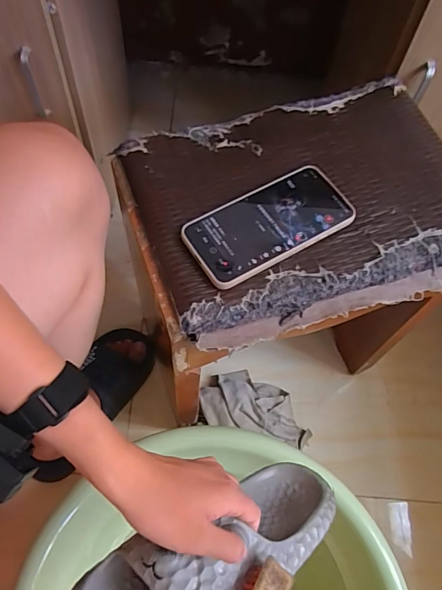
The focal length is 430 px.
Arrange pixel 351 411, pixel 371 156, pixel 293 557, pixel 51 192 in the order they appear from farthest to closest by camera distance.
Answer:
pixel 351 411
pixel 371 156
pixel 293 557
pixel 51 192

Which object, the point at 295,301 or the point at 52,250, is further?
the point at 295,301

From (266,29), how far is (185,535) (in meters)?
1.307

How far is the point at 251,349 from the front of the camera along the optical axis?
0.835 metres

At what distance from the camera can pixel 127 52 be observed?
1.310 metres

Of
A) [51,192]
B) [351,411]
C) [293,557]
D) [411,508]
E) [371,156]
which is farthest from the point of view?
[351,411]

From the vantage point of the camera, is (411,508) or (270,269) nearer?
(270,269)

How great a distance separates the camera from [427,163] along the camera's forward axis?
508mm

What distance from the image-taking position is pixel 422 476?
738mm

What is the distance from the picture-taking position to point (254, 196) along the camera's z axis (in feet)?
1.495

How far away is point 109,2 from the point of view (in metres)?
1.158

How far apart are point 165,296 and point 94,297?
0.237 ft

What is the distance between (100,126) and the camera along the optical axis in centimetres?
98.1

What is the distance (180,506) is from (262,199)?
30.5 cm

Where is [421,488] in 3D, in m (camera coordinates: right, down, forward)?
(0.345, 0.340, 0.726)

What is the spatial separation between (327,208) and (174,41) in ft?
3.426

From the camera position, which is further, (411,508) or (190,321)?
(411,508)

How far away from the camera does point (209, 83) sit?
136.5 centimetres

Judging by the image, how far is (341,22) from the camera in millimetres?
1194

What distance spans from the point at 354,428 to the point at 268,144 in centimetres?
52.7

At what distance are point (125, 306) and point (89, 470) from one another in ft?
2.002

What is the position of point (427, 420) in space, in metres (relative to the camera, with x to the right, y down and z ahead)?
(0.381, 0.240, 0.797)

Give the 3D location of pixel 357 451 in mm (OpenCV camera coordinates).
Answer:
(241, 283, 747)
